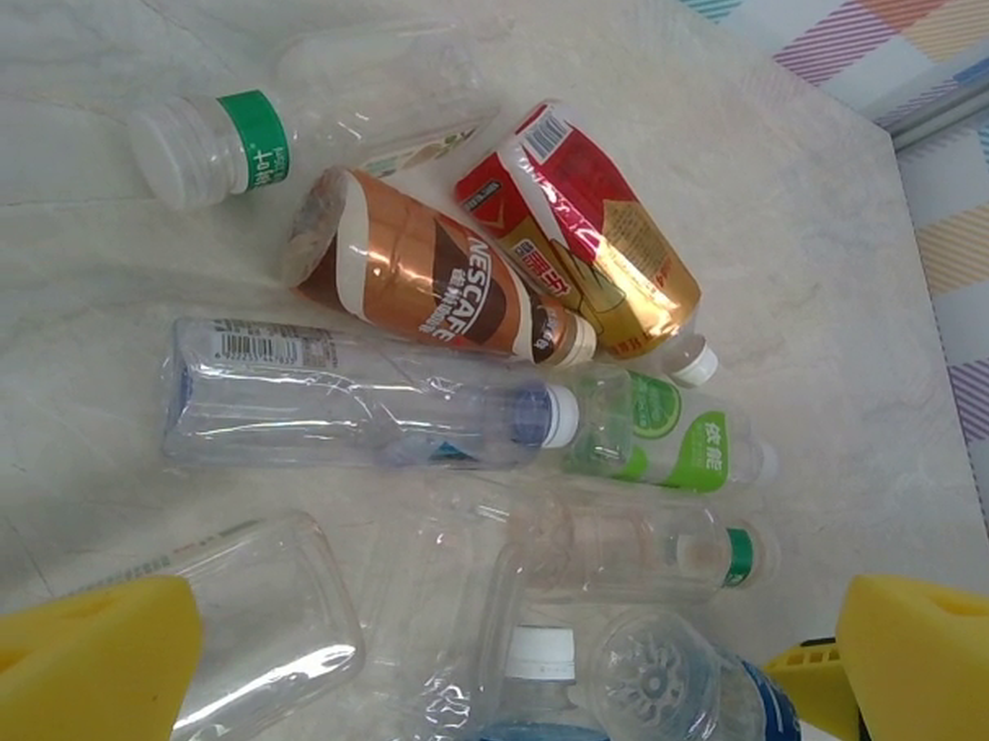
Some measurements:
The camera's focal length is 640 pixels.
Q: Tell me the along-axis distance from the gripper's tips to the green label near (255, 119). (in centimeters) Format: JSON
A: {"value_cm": 19.9}
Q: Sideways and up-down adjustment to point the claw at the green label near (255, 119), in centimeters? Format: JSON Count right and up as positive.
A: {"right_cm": -10.1, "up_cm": 5.0}
